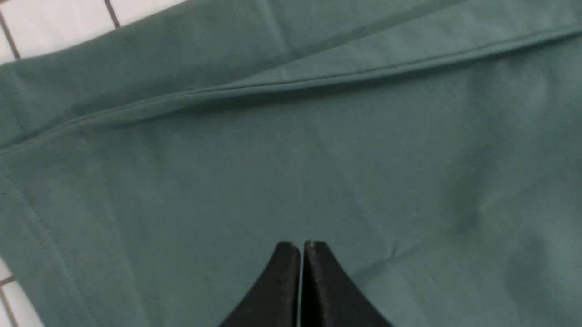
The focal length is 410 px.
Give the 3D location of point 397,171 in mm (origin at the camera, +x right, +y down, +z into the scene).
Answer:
(50, 1, 199)

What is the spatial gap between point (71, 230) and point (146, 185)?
0.042 m

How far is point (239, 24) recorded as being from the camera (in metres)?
0.195

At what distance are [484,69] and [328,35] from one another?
80 millimetres

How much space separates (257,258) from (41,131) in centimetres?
12.0

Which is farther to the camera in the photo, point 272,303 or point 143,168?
point 143,168

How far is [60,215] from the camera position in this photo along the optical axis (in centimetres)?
19.8

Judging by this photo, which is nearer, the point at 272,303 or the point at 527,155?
the point at 272,303

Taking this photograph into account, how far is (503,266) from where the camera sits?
204 millimetres

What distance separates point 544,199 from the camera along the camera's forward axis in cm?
20.6

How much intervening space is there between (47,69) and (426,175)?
0.622 ft

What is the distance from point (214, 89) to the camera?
0.635 ft

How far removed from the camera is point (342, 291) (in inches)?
3.42

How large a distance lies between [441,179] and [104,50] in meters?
0.174

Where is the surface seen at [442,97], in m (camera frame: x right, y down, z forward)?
(0.073, -0.035, 0.203)

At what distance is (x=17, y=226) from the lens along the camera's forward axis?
19.8 cm

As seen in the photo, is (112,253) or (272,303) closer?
(272,303)

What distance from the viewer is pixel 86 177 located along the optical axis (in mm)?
198

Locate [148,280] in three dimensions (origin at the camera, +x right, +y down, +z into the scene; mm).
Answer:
(-70, 54, 199)

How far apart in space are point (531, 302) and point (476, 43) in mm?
130

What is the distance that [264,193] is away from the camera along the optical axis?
19.6 centimetres
